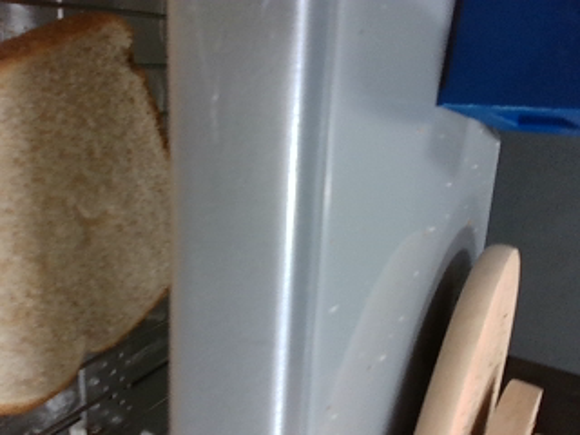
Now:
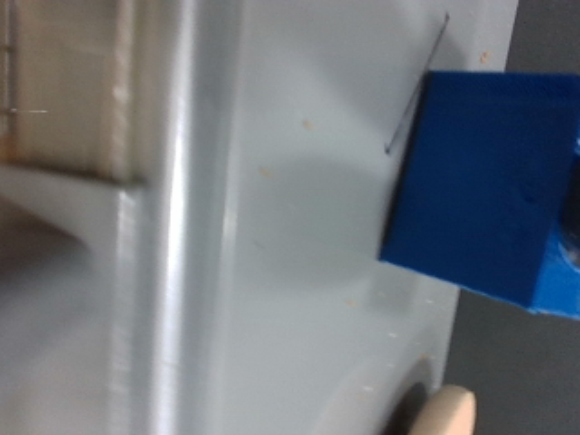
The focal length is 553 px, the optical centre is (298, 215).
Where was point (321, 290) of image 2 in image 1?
[397, 116]
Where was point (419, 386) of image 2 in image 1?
[469, 255]
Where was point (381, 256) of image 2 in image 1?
[439, 101]
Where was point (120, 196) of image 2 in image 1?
out of view
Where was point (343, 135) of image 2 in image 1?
out of view
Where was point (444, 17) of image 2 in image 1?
out of view
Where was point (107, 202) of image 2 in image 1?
out of view
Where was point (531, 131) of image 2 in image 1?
out of view
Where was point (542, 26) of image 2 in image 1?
out of view
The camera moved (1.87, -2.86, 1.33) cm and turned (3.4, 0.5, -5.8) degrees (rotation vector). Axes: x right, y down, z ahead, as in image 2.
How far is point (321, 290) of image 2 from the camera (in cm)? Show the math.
In image 1: (397, 116)
Lens distortion: small
With the camera's turn undone = (397, 116) rotated by (-3.4, -0.5, 5.8) degrees = (399, 160)
Parallax in y = 160 − 290 = -130 px
Pixels from centre = 160 − 215 = -55 px
Depth = (focal length × move down − pixels from centre × move ahead) / parallax = (553 × (-2.86) − (-55) × 1.33) / (-130) = (-1581.58 − (-73.15)) / (-130) = -1508.43 / (-130) = 11.6 cm
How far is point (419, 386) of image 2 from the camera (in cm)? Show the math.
In image 1: (469, 255)
Lens distortion: small
With the camera's turn undone = (469, 255) rotated by (-3.4, -0.5, 5.8) degrees = (458, 305)
Parallax in y = 305 − 386 = -81 px
Pixels from centre = 305 − 215 = 90 px
Depth = (focal length × move down − pixels from centre × move ahead) / parallax = (553 × (-2.86) − 90 × 1.33) / (-81) = (-1581.58 − 119.7) / (-81) = -1701.28 / (-81) = 21.0 cm
